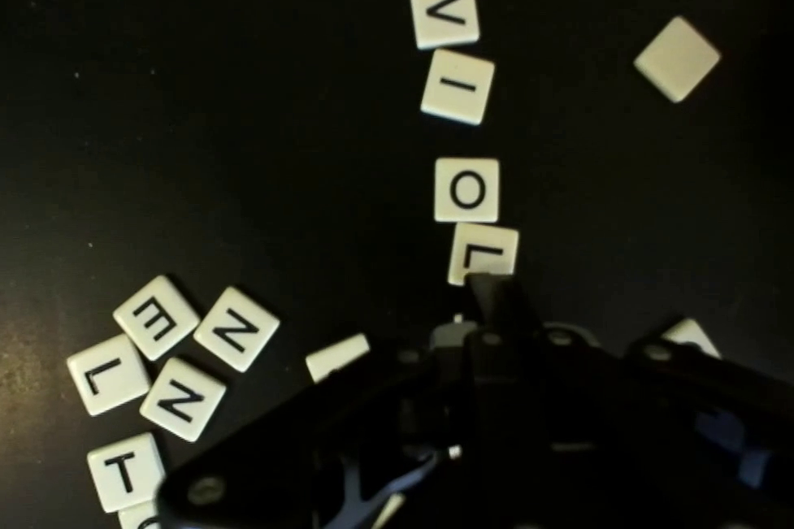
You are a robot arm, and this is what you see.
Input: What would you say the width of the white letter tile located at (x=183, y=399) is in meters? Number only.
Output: 0.018
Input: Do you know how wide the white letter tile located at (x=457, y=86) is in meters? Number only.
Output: 0.019
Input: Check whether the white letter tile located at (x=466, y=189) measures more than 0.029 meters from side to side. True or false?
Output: False.
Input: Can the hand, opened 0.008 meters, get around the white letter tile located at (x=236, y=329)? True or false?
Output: False.
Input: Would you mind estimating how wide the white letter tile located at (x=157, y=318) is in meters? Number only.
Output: 0.019
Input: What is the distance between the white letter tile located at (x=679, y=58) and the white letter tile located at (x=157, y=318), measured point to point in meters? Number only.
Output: 0.171
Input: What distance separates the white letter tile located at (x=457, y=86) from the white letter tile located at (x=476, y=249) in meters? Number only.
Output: 0.048
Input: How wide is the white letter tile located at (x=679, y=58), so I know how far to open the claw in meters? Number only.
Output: 0.020
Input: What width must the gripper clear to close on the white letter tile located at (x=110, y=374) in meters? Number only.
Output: 0.020
